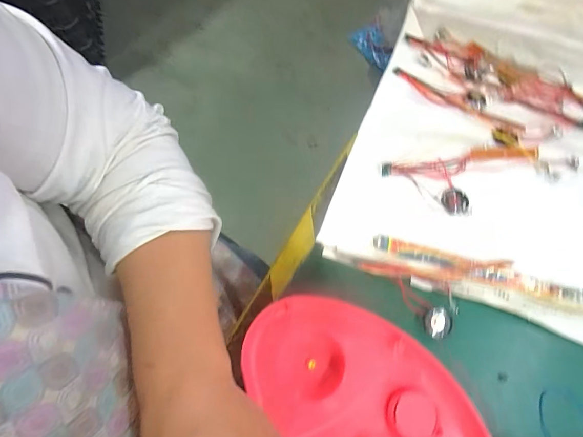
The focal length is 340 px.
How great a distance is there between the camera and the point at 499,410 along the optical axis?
0.935 feet

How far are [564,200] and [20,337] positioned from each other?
1.452 feet

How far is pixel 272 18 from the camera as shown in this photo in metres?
1.988

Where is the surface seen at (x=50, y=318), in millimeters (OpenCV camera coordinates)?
(-116, 49, 174)

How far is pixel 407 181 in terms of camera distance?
358 millimetres

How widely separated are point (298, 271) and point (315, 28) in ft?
5.845

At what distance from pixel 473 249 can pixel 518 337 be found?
3.61 inches

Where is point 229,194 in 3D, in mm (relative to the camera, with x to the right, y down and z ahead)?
(-280, -108, 1626)

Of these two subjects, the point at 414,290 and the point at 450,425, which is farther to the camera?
the point at 414,290

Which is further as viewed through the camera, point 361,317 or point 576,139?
point 576,139

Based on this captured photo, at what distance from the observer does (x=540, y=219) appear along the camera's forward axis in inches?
12.93

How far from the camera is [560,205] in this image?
330 mm

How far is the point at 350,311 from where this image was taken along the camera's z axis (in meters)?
0.284

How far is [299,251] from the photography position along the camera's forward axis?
14.30 inches

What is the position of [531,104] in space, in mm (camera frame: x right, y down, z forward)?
(293, -139, 402)

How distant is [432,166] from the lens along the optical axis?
0.356 metres

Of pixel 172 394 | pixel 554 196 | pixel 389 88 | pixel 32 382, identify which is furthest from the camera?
pixel 389 88

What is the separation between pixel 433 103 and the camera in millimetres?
404

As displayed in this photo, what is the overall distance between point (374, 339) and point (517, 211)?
0.662ft

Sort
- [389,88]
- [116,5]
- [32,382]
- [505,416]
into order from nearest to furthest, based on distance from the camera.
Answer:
[32,382]
[505,416]
[389,88]
[116,5]

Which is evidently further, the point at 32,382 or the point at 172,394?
the point at 172,394

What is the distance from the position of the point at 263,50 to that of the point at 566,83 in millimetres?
1825

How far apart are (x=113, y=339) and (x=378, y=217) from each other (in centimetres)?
25.4
